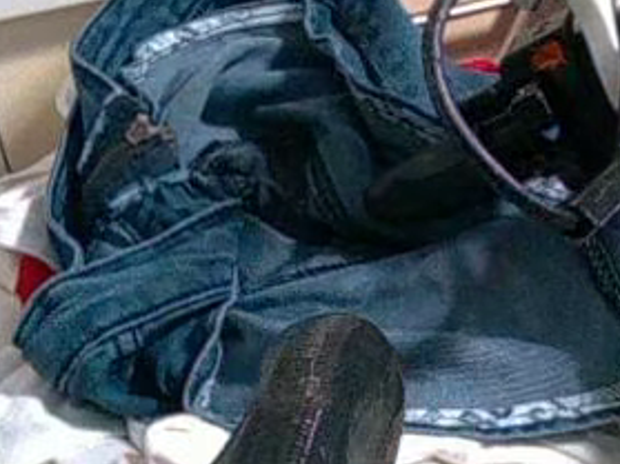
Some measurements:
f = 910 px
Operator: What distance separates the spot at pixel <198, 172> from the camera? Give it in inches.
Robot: 14.6 in
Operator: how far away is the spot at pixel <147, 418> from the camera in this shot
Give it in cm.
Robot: 29.8 cm
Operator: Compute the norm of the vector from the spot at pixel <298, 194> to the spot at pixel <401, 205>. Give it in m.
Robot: 0.048 m
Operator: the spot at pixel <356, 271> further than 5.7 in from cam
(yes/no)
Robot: yes
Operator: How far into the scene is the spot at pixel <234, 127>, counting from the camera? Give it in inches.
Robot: 15.6 in
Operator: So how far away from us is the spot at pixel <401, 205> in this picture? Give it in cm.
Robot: 35.2 cm
